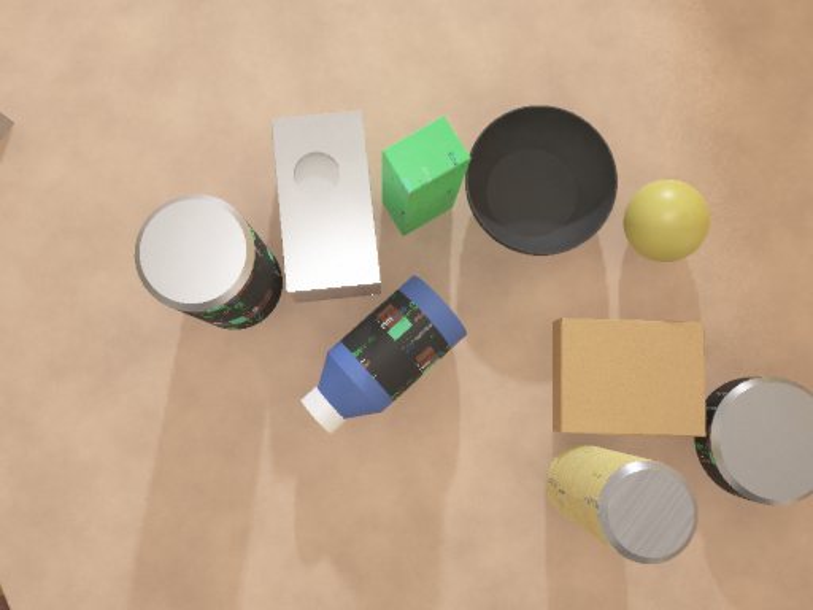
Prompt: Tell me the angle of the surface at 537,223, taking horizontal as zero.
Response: 0 deg

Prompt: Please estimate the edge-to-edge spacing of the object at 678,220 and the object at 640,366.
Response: 4.1 cm

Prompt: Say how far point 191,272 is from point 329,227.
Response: 10.6 cm

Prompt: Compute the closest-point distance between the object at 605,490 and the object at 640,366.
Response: 0.8 cm

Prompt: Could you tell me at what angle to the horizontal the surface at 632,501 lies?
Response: 0 deg

